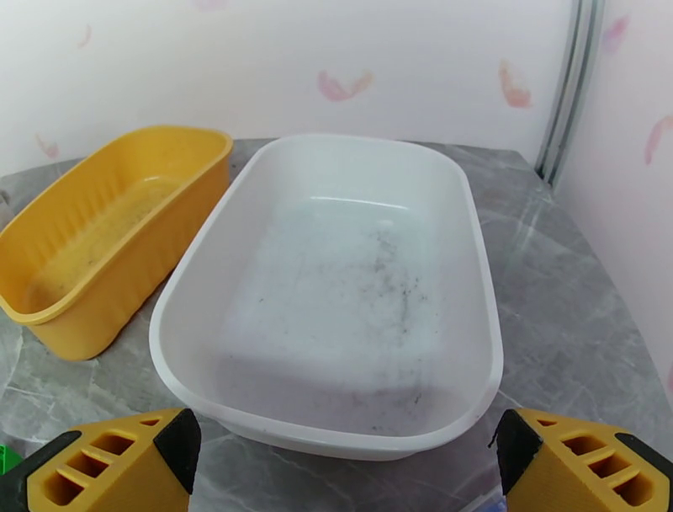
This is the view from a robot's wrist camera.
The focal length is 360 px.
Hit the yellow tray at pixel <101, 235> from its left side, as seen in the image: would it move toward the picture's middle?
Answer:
yes
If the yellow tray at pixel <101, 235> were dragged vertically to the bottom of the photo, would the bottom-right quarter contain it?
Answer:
no
